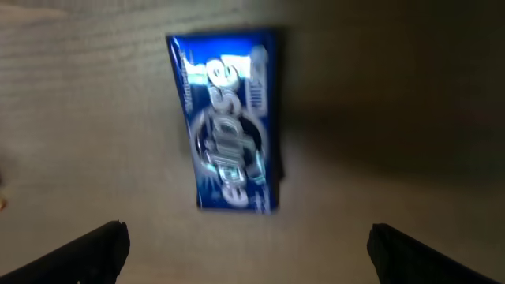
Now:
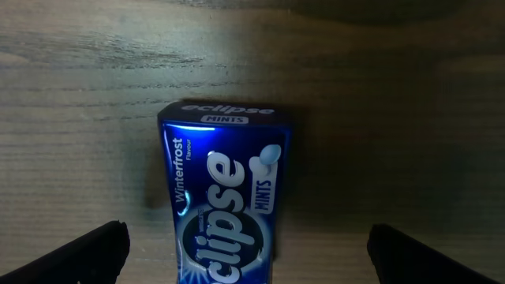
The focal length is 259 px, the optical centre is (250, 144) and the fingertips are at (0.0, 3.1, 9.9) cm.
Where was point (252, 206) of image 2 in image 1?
[248, 106]
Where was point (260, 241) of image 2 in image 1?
[259, 142]
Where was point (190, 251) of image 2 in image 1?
[202, 155]
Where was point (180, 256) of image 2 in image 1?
[195, 162]
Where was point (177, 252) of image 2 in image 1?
[193, 158]
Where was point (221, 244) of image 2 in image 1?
[227, 147]
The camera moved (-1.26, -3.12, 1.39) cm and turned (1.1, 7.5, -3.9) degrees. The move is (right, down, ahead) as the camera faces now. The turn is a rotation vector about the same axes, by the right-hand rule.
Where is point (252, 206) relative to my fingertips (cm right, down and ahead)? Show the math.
Same point in image 1: (248, 106)
Lens distortion: small
Corrected for the turn = (248, 106) rotated by (-1.1, -7.5, 3.9) degrees = (216, 110)
Disparity in y = 110 - 206 = -96 px
Pixels from centre = 110 - 144 = -34 px
Depth = (focal length * move down - pixels from centre * move ahead) / disparity = (259 * (-3.12) - (-34) * 1.39) / (-96) = (-808.08 - (-47.26)) / (-96) = -760.82 / (-96) = 7.9 cm
Right of the camera = (x - centre x) * depth / focal length = (252 - 250) * 7.9 / 259 = 0.1 cm
Down from the camera = (y - centre y) * depth / focal length = (206 - 144) * 7.9 / 259 = 1.9 cm
Offset = (right, down, depth) - fingertips = (0.1, 1.9, 7.9) - (0.0, 3.1, 9.9) = (0.1, -1.2, -2.0) cm
Between the fingers? no
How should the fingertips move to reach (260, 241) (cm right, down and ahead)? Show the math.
Same point in image 1: (259, 142)
Lens distortion: small
Corrected for the turn = (259, 142) rotated by (-1.1, -7.5, 3.9) degrees = (225, 146)
Disparity in y = 146 - 241 = -95 px
Pixels from centre = 146 - 144 = 2 px
Depth = (focal length * move down - pixels from centre * move ahead) / disparity = (259 * (-3.12) - 2 * 1.39) / (-95) = (-808.08 - 2.78) / (-95) = -810.86 / (-95) = 8.5 cm
Right of the camera = (x - centre x) * depth / focal length = (260 - 250) * 8.5 / 259 = 0.3 cm
Down from the camera = (y - centre y) * depth / focal length = (241 - 144) * 8.5 / 259 = 3.2 cm
Offset = (right, down, depth) - fingertips = (0.3, 3.2, 8.5) - (0.0, 3.1, 9.9) = (0.3, 0.1, -1.4) cm
Between the fingers? yes
